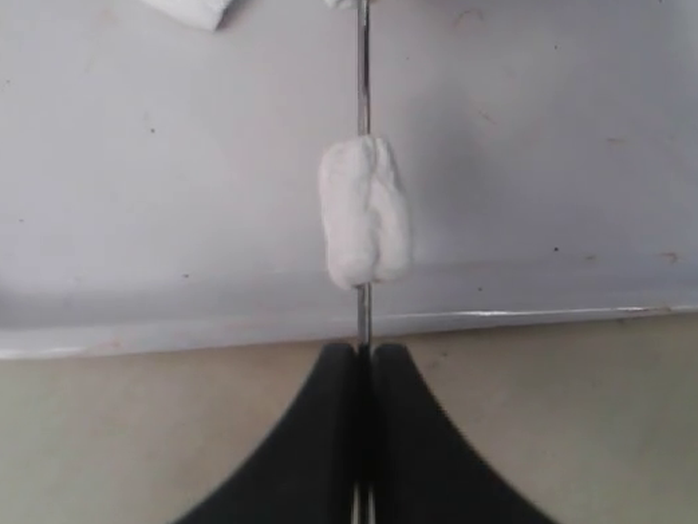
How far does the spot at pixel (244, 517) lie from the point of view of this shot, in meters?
Maybe 0.068m.
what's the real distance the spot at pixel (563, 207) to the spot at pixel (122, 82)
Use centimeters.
About 13.2cm, straight-line.
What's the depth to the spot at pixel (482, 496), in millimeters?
73mm or so.
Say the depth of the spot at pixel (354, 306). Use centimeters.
It's about 17.2cm away.
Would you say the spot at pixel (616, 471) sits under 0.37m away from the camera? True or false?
True
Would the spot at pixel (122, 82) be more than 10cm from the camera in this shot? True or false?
True
